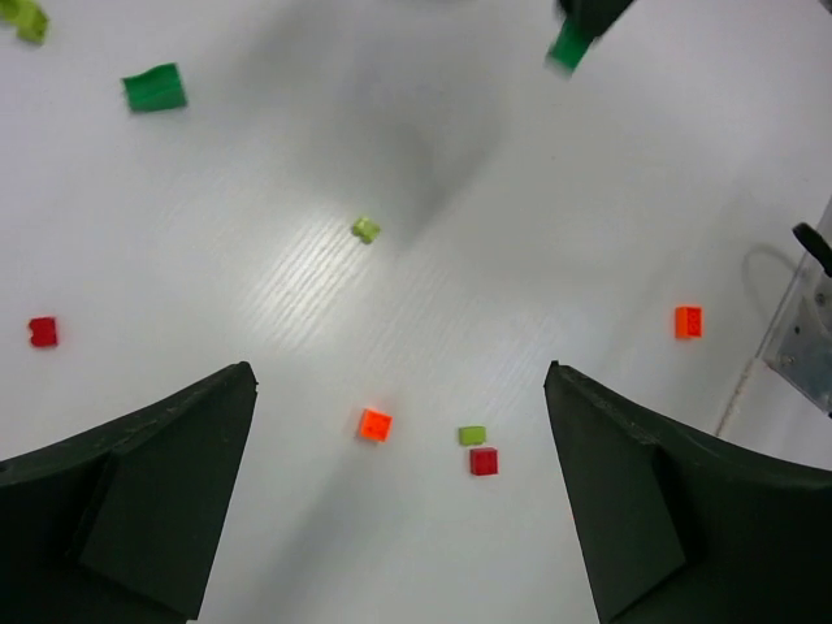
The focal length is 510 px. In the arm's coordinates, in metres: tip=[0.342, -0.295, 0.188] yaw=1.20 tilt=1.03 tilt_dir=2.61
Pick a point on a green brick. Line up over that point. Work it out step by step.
Green brick: pixel (472, 436)
Going straight down, the gripper lands at: (338, 380)
Gap right in the picture: about 0.089 m
Gap up in the picture: about -0.037 m
Picture right, in the arm's axes = (cos(yaw), sin(yaw)) = (cos(1.20), sin(1.20)) = (0.362, 0.932)
Picture up, in the arm's axes = (-sin(yaw), cos(yaw)) = (-0.932, 0.362)
Move = gap right * picture right + gap up * picture up = 0.089 * (0.362, 0.932) + (-0.037) * (-0.932, 0.362) = (0.067, 0.070) m
Target = tip + move = (0.342, -0.295) + (0.067, 0.070) = (0.409, -0.225) m
Length of the move = sqrt(0.067^2 + 0.070^2) = 0.097 m
Already lined up (within 0.02 m)? 0.097 >= 0.02, so no
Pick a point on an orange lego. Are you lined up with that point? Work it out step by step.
Orange lego: pixel (373, 428)
Going straight down, the gripper lands at: (338, 380)
Gap right in the picture: about 0.020 m
Gap up in the picture: about -0.030 m
Picture right, in the arm's axes = (cos(yaw), sin(yaw)) = (cos(1.20), sin(1.20)) = (0.362, 0.932)
Picture up, in the arm's axes = (-sin(yaw), cos(yaw)) = (-0.932, 0.362)
Move = gap right * picture right + gap up * picture up = 0.020 * (0.362, 0.932) + (-0.030) * (-0.932, 0.362) = (0.035, 0.008) m
Target = tip + move = (0.342, -0.295) + (0.035, 0.008) = (0.377, -0.287) m
Length of the move = sqrt(0.035^2 + 0.008^2) = 0.036 m
Lined up (within 0.02 m)? 0.036 >= 0.02, so no
